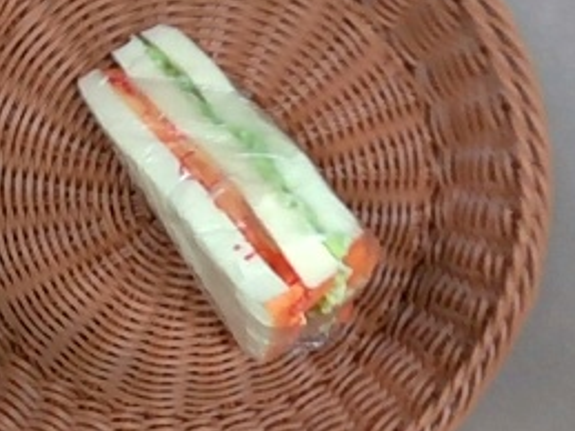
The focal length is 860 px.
How far is the spot at (x=516, y=154) away from the spot at (x=158, y=361) (centimetres)? I get 18.0 cm.
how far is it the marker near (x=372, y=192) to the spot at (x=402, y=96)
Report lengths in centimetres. I don't see any marker in this image.
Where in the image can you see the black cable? No black cable in view, so I can't say.
At which pixel can you see the sandwich, and how far away, in centimetres? (x=231, y=189), 29.5 cm
